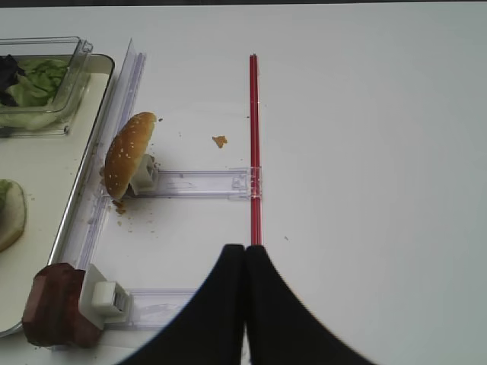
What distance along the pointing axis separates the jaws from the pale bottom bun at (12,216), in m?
~0.231 m.
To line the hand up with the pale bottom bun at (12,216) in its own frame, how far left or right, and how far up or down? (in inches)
Left by 9.0 in; down by 4.1 in.
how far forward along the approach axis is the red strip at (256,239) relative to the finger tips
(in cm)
~21.8 cm.
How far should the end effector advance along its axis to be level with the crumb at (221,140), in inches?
~13.0 in.
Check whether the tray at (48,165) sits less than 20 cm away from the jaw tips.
No.
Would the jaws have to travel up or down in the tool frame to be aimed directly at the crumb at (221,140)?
Down.
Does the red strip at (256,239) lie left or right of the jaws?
Right.
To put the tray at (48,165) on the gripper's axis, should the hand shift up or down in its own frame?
Down.
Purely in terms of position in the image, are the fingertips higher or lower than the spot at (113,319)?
Higher.
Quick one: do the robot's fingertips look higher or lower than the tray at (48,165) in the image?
Lower.
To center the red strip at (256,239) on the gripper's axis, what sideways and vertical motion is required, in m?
Right by 0.012 m; down by 0.125 m.
